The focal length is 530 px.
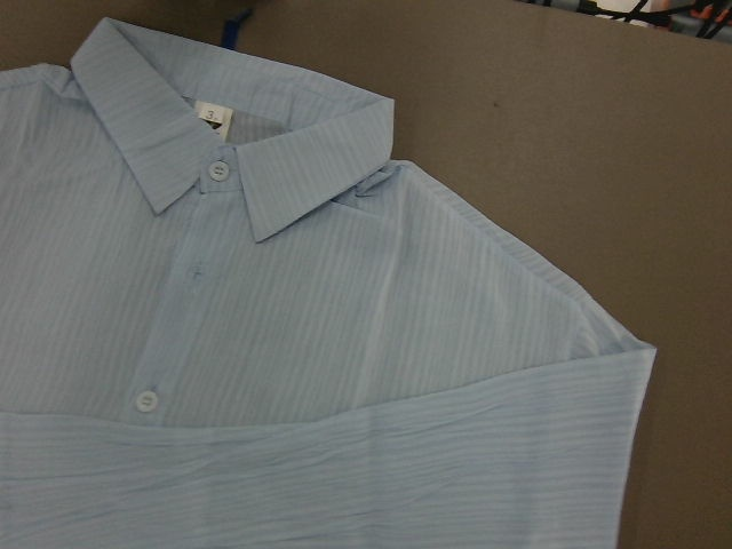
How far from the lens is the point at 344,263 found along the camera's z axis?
13.17 inches

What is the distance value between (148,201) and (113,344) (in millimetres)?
91

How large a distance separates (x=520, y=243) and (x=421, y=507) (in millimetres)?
173

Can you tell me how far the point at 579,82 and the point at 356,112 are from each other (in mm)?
154

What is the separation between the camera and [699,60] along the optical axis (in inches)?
14.45

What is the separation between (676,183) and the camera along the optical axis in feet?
1.154

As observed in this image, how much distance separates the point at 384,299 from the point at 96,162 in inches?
8.03

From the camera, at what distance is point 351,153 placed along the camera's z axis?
13.43 inches

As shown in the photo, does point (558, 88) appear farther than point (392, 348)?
Yes

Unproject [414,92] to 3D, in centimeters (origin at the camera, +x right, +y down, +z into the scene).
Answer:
(3.2, -12.1, 35.5)

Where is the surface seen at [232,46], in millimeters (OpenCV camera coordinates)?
(-91, -152, 356)

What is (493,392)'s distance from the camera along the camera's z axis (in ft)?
1.065

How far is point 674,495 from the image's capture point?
31.9 cm

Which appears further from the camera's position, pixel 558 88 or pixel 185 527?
pixel 558 88

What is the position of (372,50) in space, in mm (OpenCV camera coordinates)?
(3, -151, 359)

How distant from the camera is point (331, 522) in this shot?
0.308 m

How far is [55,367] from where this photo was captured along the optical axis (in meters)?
0.318

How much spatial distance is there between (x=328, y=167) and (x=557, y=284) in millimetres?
164

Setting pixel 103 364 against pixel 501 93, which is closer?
pixel 103 364

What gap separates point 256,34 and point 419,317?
0.219 metres

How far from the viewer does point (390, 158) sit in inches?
13.70
